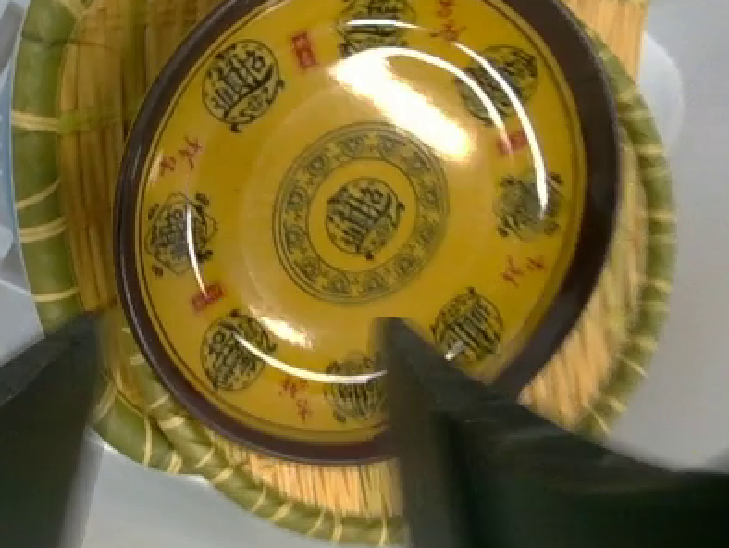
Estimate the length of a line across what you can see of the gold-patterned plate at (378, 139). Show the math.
Physical span: about 14.6 cm
Edges: (126, 309), (604, 76)
Span in pixels = sqrt((604 - 126)^2 + (309 - 76)^2) = 532 px
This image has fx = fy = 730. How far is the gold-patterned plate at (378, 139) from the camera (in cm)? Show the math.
Distance = focal length * physical span / span in pixels = 730 * 14.6 / 532 = 20.0 cm
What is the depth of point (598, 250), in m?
0.217
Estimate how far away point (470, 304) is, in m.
0.224
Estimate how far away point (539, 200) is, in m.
0.218
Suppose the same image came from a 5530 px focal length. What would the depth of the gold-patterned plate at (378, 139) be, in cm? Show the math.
Distance = focal length * physical span / span in pixels = 5530 * 14.6 / 532 = 151.8 cm
